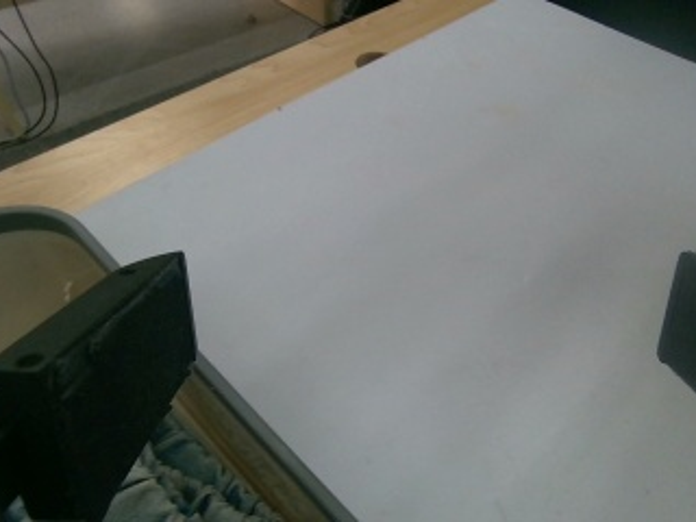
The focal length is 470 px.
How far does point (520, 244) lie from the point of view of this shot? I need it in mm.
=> 329 mm.
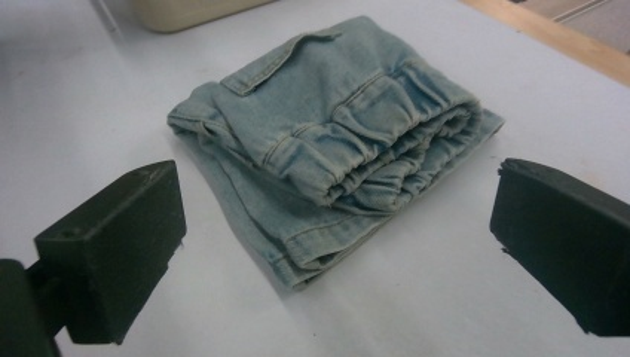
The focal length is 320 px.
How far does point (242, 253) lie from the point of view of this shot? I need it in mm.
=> 200 mm.
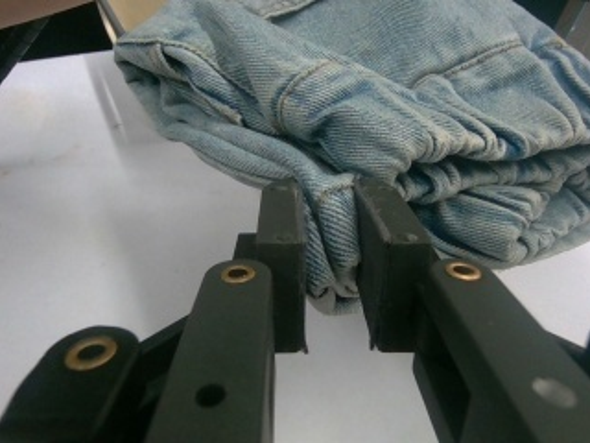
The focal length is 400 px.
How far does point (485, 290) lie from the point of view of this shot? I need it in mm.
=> 69 mm.
